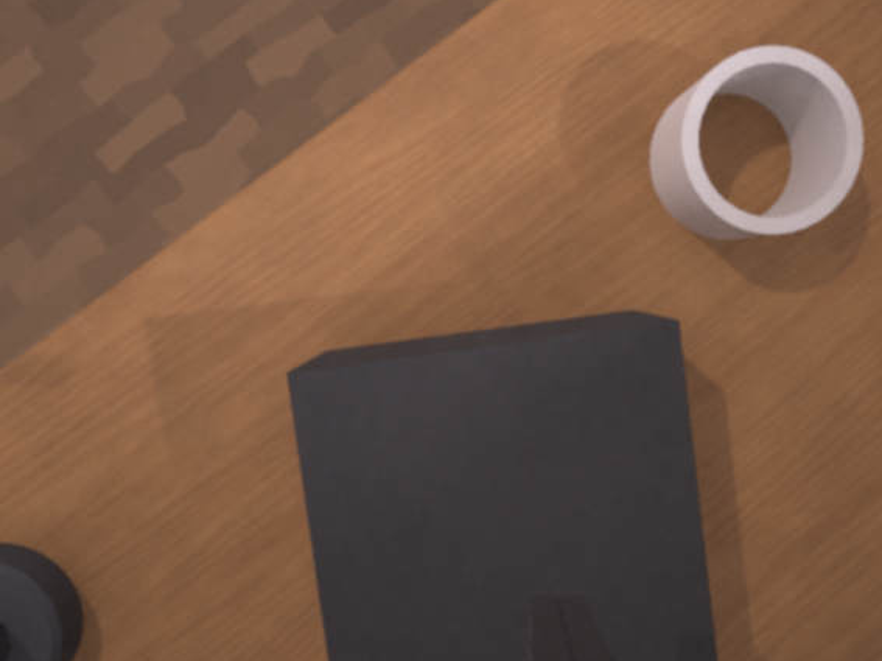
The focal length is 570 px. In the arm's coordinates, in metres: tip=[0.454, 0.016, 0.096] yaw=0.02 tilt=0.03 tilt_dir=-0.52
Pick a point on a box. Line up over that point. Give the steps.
Box: pixel (504, 492)
Spot straight below the gripper: (520, 481)
Gap right in the picture ≈ -0.007 m
Gap up in the picture ≈ -0.005 m
Picture right, in the arm's axes = (cos(yaw), sin(yaw)) = (cos(0.02), sin(0.02)) = (1.000, 0.020)
Picture up, in the arm's axes = (-sin(yaw), cos(yaw)) = (-0.020, 1.000)
Move = gap right · picture right + gap up · picture up = -0.007 · (1.000, 0.020) + (-0.005) · (-0.020, 1.000) = (-0.007, -0.005) m
New position = tip + move = (0.454, 0.016) + (-0.007, -0.005) = (0.447, 0.011) m
Length of the move = √((-0.007)² + (-0.005)²) = 0.009 m
Lined up before moving (within 0.02 m)? 0.009 < 0.02, so yes
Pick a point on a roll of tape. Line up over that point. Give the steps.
Roll of tape: pixel (806, 125)
Spot straight below the gripper: (520, 481)
Gap right in the picture ≈ 0.159 m
Gap up in the picture ≈ 0.177 m
Picture right, in the arm's axes = (cos(yaw), sin(yaw)) = (cos(0.02), sin(0.02)) = (1.000, 0.020)
Picture up, in the arm's axes = (-sin(yaw), cos(yaw)) = (-0.020, 1.000)
Move = gap right · picture right + gap up · picture up = 0.159 · (1.000, 0.020) + 0.177 · (-0.020, 1.000) = (0.155, 0.180) m
New position = tip + move = (0.454, 0.016) + (0.155, 0.180) = (0.609, 0.196) m
Length of the move = √(0.155² + 0.180²) = 0.238 m
Lined up before moving (within 0.02 m)? 0.238 ≥ 0.02, so no
